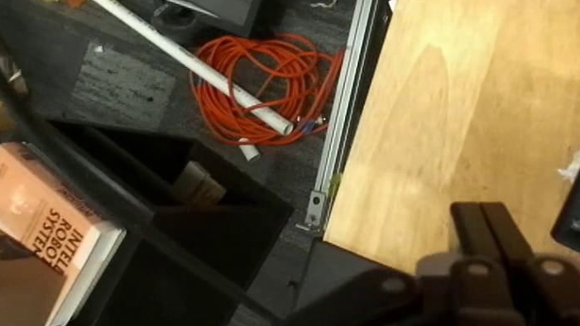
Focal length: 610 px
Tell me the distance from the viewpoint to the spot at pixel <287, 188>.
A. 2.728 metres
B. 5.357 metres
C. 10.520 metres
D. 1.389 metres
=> D
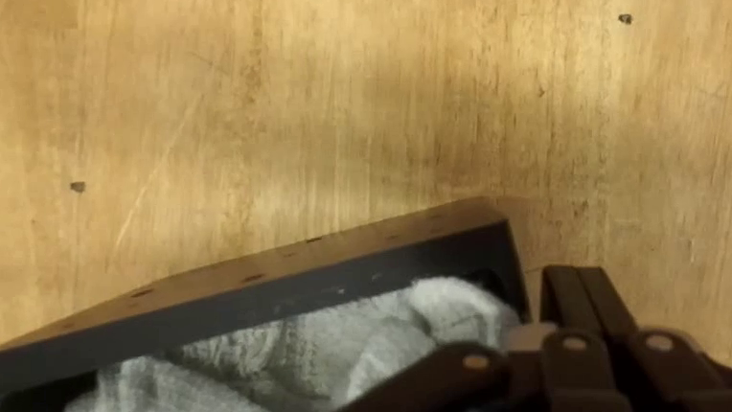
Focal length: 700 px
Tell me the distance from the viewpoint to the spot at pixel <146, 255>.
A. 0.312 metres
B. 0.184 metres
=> A
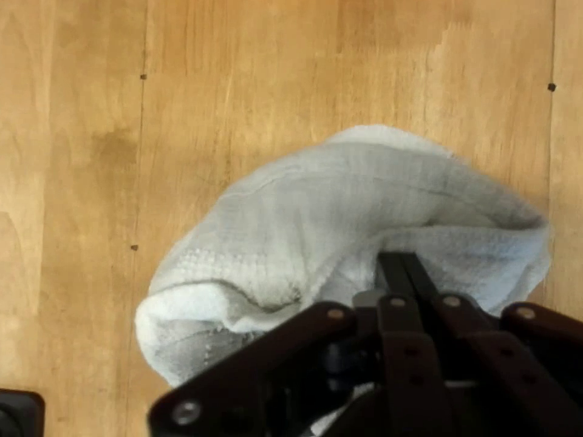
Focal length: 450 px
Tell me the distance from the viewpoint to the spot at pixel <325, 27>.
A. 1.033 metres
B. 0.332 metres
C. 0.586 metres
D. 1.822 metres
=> B
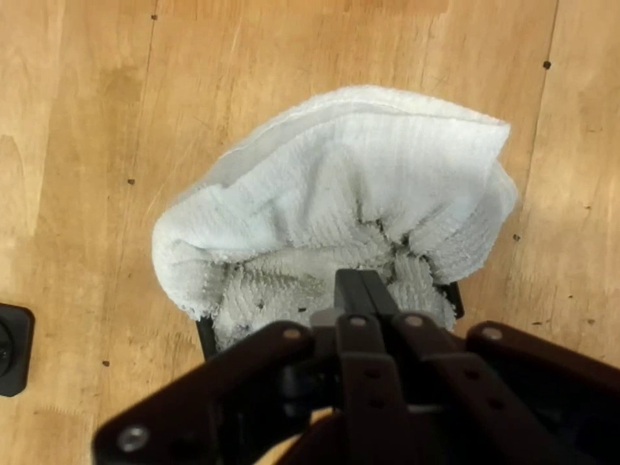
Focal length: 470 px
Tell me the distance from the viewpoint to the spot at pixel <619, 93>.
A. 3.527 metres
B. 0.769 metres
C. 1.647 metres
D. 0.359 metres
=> D
